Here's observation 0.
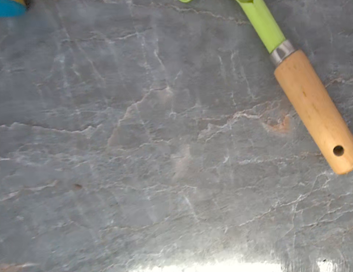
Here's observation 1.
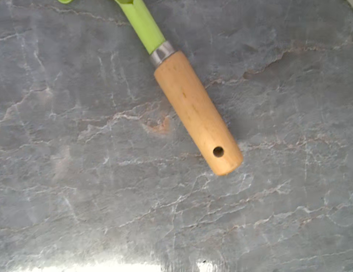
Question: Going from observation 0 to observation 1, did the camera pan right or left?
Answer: right

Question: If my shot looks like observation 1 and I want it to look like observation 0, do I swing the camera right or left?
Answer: left

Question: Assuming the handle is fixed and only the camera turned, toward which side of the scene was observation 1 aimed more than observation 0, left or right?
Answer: right

